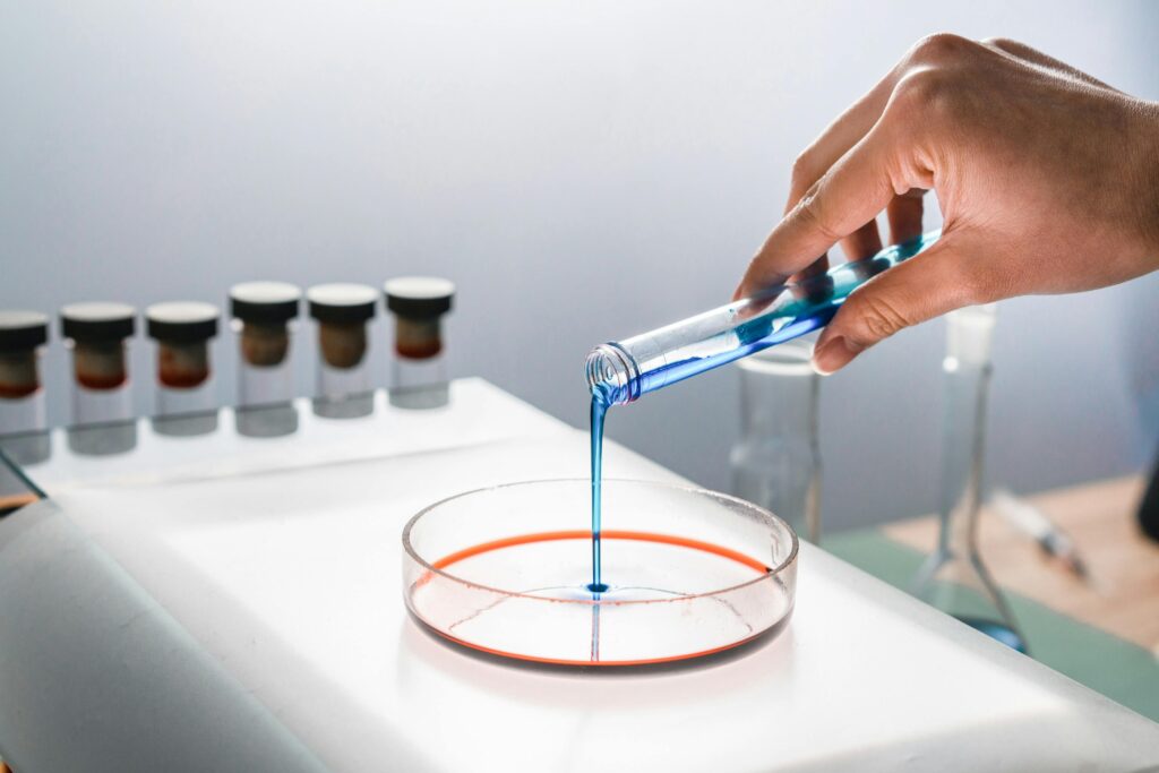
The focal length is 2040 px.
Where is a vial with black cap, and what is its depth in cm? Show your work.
Location: (343, 349)
Endpoints: (341, 283), (344, 418)
Size in pixels = √((344 − 341)² + (418 − 283)²) = 135 px
Real size ≈ 4.4 cm
Distance from the camera = focal length × real size / size in pixels = 2040 × 4.4 / 135 = 66.5 cm
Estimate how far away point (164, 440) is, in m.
0.614
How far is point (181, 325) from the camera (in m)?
0.630
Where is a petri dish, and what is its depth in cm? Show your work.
Location: (645, 573)
Endpoints: (402, 569), (795, 576)
Size in pixels = √((795 − 402)² + (576 − 569)²) = 393 px
Real size ≈ 9.2 cm
Distance from the camera = focal length × real size / size in pixels = 2040 × 9.2 / 393 = 47.8 cm
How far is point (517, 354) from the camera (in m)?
0.872
